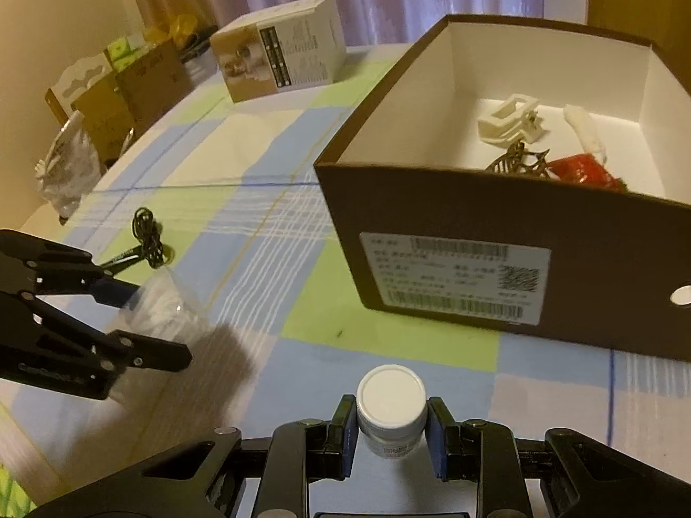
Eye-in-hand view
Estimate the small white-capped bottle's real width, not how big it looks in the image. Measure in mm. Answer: 22 mm.
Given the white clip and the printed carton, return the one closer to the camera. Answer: The white clip.
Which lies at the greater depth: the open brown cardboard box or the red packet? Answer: The red packet.
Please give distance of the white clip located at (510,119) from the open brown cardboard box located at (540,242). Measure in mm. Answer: 244 mm.
